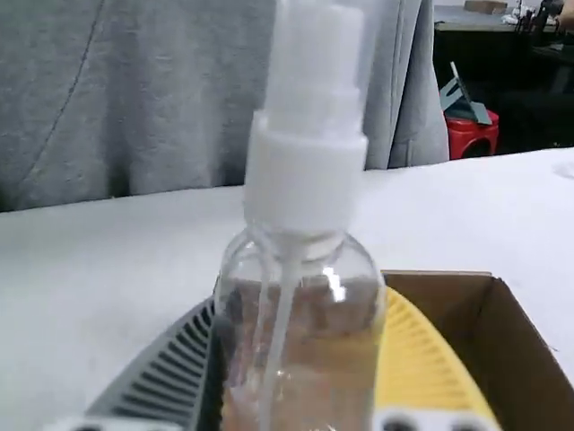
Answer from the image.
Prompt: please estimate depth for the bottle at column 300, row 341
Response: Looks like 92 mm.

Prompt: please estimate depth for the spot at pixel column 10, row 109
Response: Looks like 299 mm.

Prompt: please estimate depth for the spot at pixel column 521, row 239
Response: Looks like 349 mm.

